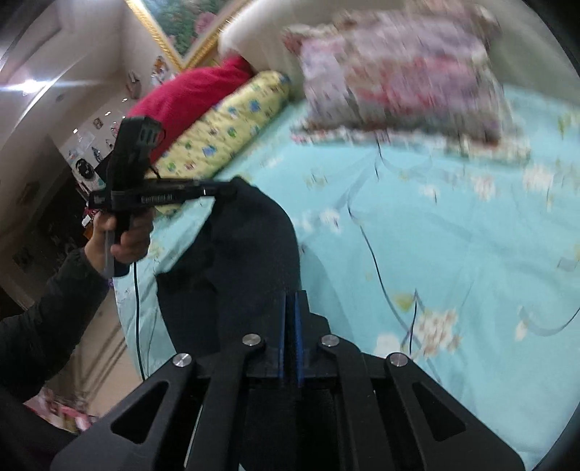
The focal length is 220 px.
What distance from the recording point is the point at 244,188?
0.872 ft

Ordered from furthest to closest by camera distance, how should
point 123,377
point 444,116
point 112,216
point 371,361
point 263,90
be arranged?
1. point 123,377
2. point 263,90
3. point 444,116
4. point 112,216
5. point 371,361

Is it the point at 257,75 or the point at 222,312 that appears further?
the point at 257,75

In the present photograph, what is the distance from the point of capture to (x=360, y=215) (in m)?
0.261

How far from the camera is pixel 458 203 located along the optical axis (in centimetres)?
20.1

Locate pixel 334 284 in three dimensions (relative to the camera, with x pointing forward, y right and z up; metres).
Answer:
(0.224, 0.047, -0.046)

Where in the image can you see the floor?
(105, 348)

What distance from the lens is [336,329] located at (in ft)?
0.632

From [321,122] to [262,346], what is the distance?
0.447 metres

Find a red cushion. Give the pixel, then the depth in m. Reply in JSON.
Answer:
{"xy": [196, 95], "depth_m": 0.484}

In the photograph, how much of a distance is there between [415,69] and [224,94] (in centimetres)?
50.4

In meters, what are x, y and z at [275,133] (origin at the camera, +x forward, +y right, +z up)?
(0.538, -0.035, 0.276)

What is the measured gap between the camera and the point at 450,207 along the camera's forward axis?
0.204 m

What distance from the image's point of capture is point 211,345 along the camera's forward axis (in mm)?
207

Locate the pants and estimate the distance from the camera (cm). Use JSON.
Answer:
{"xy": [250, 261], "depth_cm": 20.4}

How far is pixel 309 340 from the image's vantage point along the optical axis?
0.257ft

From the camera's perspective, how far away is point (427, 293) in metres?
0.170

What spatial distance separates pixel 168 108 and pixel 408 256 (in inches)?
24.82

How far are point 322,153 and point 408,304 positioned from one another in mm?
303

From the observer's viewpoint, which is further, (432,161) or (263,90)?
(263,90)
